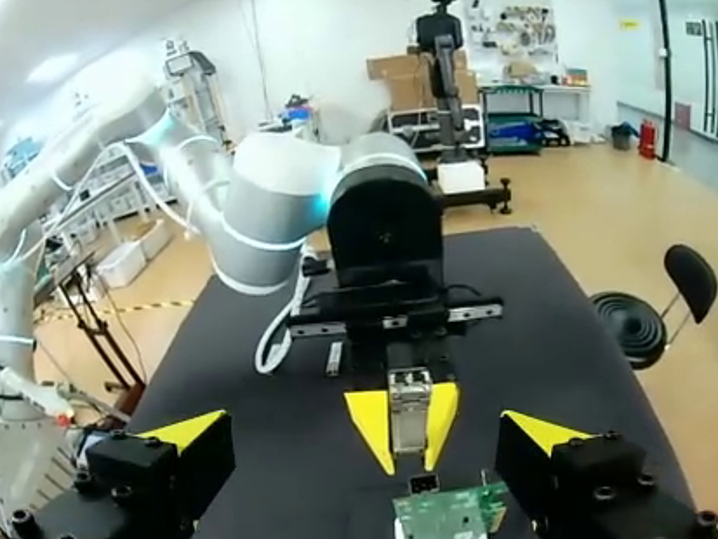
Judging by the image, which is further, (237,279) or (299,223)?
(237,279)

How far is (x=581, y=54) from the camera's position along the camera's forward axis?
3154 mm

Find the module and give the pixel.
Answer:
(411, 402)

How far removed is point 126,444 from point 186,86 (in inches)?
149.69

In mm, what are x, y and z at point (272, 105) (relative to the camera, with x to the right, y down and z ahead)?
(-895, -1677, 3410)

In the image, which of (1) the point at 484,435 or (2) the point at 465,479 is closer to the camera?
(2) the point at 465,479

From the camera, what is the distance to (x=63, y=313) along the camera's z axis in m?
2.53

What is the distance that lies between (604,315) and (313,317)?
3.499 feet

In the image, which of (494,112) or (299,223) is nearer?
(299,223)

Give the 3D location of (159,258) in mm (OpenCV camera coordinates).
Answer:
(-1792, -121, 2949)

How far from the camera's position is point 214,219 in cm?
39.8

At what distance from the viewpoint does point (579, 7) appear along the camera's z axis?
2.84m

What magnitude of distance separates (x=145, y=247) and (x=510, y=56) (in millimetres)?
4151

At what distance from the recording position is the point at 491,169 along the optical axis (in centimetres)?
312.0

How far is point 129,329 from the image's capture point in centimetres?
207.1

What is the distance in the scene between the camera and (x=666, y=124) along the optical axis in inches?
107.64

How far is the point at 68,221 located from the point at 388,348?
311.6 centimetres

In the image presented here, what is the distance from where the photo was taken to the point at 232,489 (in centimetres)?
32.9
